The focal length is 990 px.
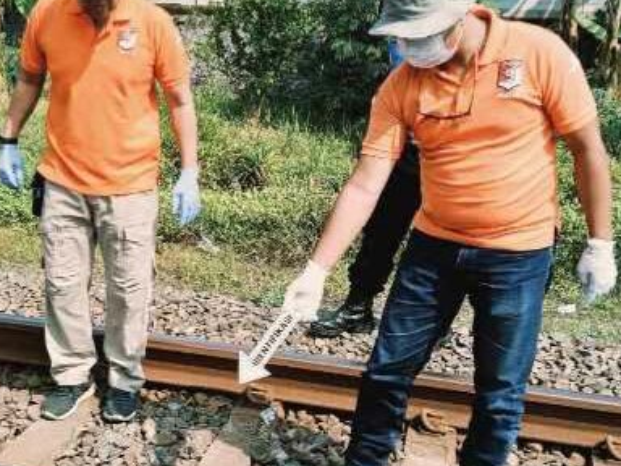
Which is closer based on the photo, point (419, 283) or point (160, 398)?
point (419, 283)

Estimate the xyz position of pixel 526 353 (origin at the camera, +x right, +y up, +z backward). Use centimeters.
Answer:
(80, -45, -370)

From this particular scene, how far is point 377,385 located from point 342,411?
3.63 feet

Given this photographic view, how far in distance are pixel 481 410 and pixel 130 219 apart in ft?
5.92

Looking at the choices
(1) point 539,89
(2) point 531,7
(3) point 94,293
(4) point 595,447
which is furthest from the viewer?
(2) point 531,7

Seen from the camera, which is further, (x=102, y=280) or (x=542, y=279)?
(x=102, y=280)

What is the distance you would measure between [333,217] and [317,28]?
8003 mm

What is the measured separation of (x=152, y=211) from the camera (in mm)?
4622

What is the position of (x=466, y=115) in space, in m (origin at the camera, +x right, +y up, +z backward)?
(0.53, 0.40, -3.36)

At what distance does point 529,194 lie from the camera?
11.5 ft

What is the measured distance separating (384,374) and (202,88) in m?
8.64

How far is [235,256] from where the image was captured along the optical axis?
7.82 metres

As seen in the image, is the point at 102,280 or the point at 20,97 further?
the point at 102,280

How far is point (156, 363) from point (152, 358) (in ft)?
0.12

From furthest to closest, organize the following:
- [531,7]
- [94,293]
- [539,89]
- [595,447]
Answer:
[531,7]
[94,293]
[595,447]
[539,89]

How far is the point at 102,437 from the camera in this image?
15.2ft

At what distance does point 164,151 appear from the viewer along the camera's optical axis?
962 centimetres

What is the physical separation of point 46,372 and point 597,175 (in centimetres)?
318

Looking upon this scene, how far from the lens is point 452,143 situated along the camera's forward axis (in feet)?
11.3

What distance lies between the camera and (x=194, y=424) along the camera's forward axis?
4811 mm

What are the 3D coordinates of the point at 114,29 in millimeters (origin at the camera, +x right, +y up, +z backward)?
(-857, 885, -4297)

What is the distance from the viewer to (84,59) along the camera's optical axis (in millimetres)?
4301

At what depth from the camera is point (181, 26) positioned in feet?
44.5
